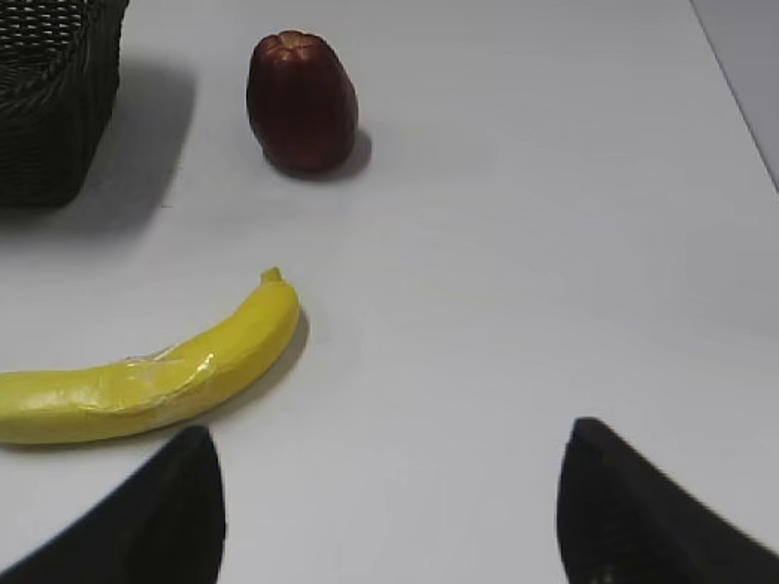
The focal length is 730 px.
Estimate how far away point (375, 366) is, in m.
0.406
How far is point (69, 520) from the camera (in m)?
0.346
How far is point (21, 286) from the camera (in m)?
0.429
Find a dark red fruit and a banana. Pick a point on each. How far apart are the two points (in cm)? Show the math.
Dark red fruit: pixel (303, 102), depth ≈ 45.7 cm
Banana: pixel (133, 381), depth ≈ 36.0 cm
Gap in the image plane ≈ 18.1 cm
Depth gap = 45.7 - 36.0 = 9.7 cm
Distance = sqrt(gap in the image plane^2 + depth gap^2) = sqrt(18.1^2 + 9.7^2) = 20.5 cm
